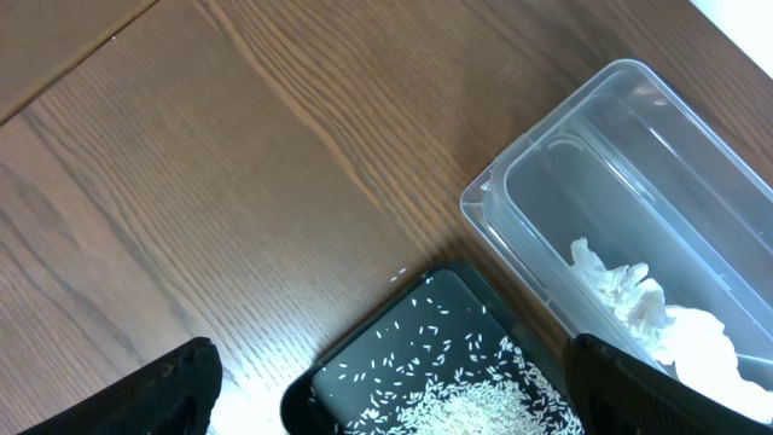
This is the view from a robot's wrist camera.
Query: Quick check: fingertips to the white tissue at (x=678, y=331), along the approach axis, how far (cm)? Number only.
Result: 15.9
Query: To grab the white tissue at (x=678, y=331), do I steer left or right?
Result: right
